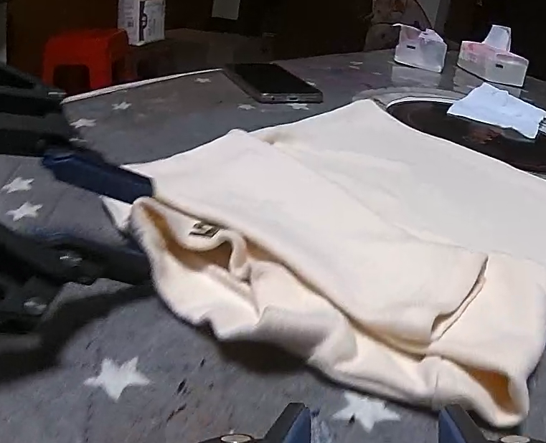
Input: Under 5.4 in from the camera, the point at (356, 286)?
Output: No.
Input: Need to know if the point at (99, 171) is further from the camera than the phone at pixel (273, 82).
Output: No.
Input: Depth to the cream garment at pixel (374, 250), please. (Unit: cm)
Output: The depth is 26 cm.
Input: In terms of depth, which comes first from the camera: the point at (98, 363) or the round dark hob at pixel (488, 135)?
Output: The point at (98, 363), it seems.
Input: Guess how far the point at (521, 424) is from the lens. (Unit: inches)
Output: Around 7 in.
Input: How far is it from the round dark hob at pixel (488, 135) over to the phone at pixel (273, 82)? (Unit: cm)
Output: Somewhere around 25 cm.
